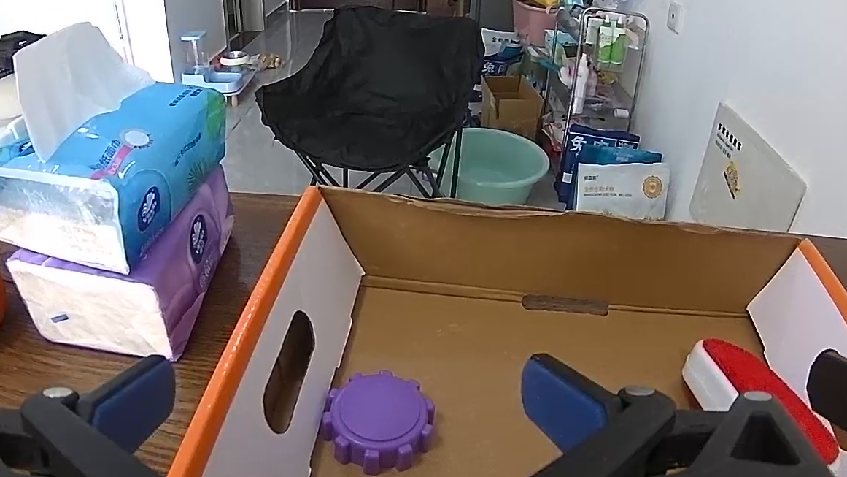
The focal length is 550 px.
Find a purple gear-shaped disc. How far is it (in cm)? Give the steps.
Location: (378, 421)
Edge pixels: (323, 415), (432, 430)
Span in pixels = sqrt((432 - 323)^2 + (430 - 415)^2) = 110 px
Physical span: about 5.1 cm
Depth = focal length * physical span / span in pixels = 550 * 5.1 / 110 = 25.5 cm
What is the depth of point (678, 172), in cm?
135.3
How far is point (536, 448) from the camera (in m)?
0.24
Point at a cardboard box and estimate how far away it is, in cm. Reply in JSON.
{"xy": [512, 105], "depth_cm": 191.2}
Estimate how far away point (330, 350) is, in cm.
27.7
